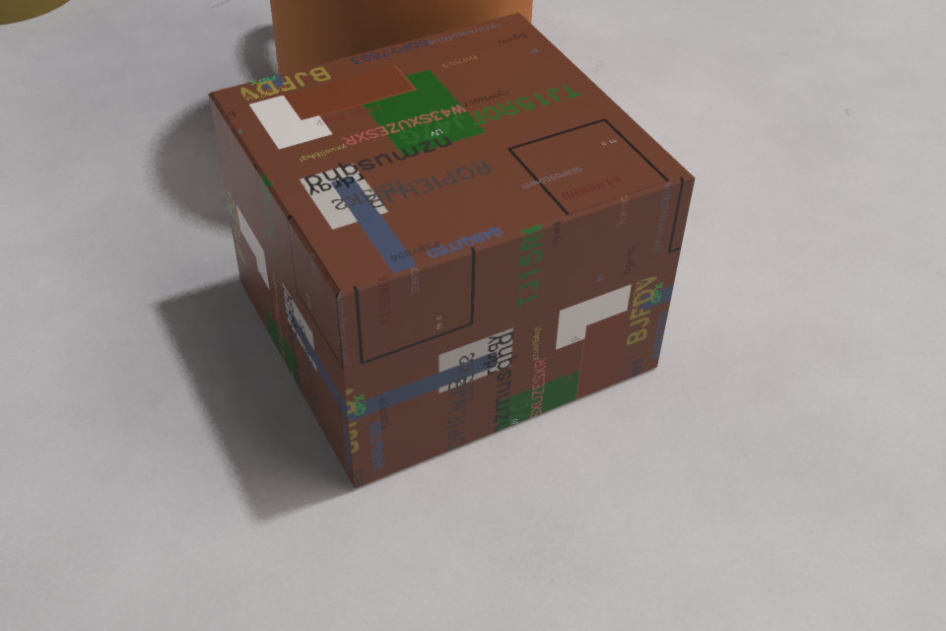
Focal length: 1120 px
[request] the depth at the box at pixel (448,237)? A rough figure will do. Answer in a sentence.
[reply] Its depth is about 0.22 metres.
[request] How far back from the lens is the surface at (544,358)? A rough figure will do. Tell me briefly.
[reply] 0.25 metres.
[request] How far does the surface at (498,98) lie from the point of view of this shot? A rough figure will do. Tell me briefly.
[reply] 0.26 metres, roughly.
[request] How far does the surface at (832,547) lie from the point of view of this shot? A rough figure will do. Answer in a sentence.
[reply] I'd say 0.24 metres.
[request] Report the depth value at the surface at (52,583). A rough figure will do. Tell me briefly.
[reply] Around 0.23 metres.
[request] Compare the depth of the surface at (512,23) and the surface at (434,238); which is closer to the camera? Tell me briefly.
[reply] Going with the surface at (434,238).
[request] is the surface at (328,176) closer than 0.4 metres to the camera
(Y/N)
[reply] Y
